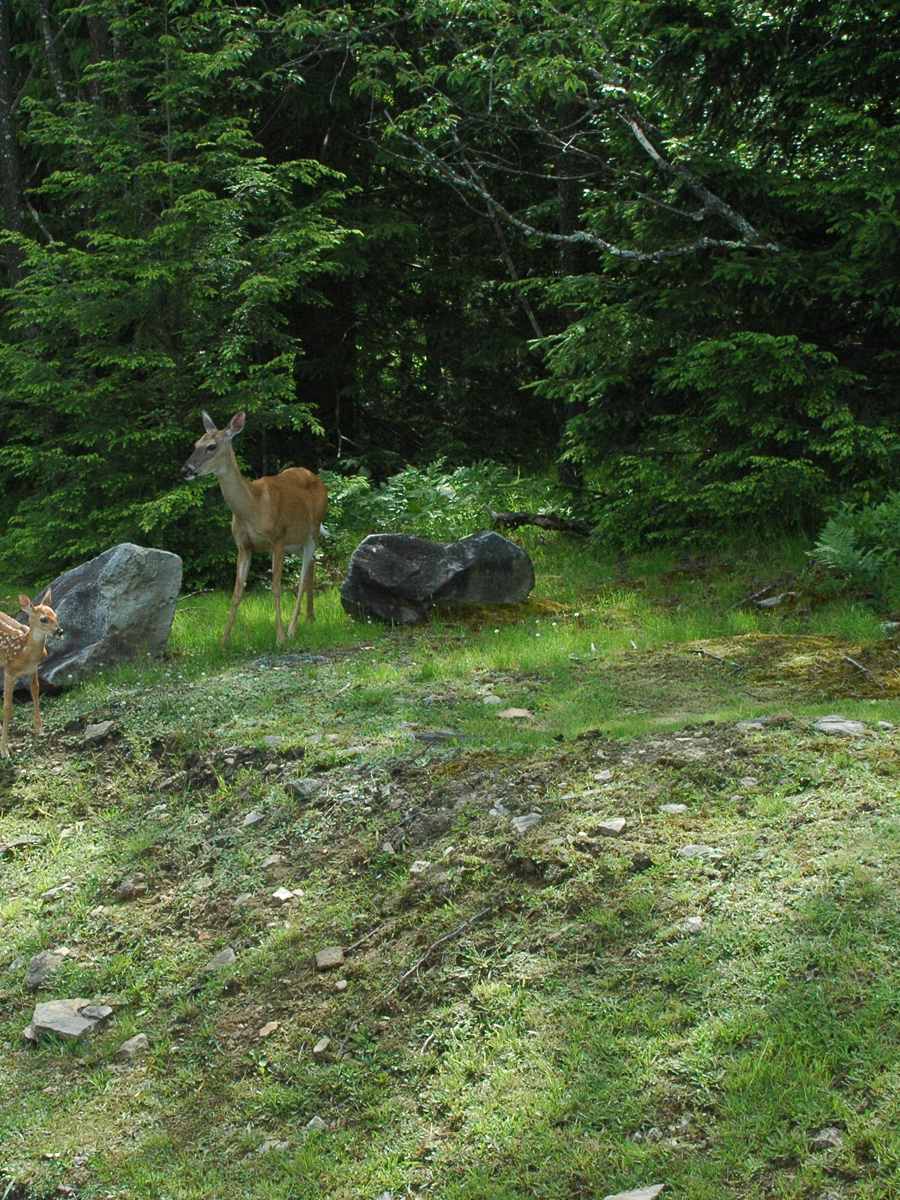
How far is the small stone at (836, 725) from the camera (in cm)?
652.7
